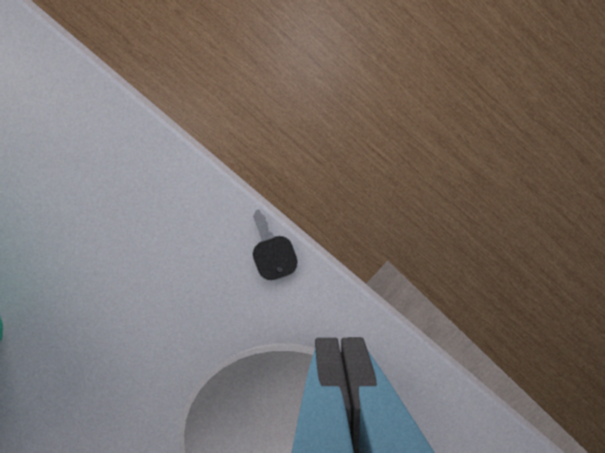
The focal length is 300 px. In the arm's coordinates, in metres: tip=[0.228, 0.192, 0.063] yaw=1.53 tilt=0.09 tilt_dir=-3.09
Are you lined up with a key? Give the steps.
Key: at (272, 252)
Where the gripper would land: (323, 270)
Gap right in the image ≈ -0.031 m
Gap up in the image ≈ 0.012 m
Image right, in the arm's axes = (cos(yaw), sin(yaw)) = (cos(1.53), sin(1.53)) = (0.041, 0.999)
Image up, in the arm's axes = (-sin(yaw), cos(yaw)) = (-0.999, 0.041)
Move = gap right × image right + gap up × image up = -0.031 × (0.041, 0.999) + 0.012 × (-0.999, 0.041) = (-0.013, -0.030) m
Target = tip + move = (0.228, 0.192) + (-0.013, -0.030) = (0.215, 0.162) m
Length of the move = √((-0.013)² + (-0.030)²) = 0.033 m
Lined up (within 0.02 m)? 0.033 ≥ 0.02, so no
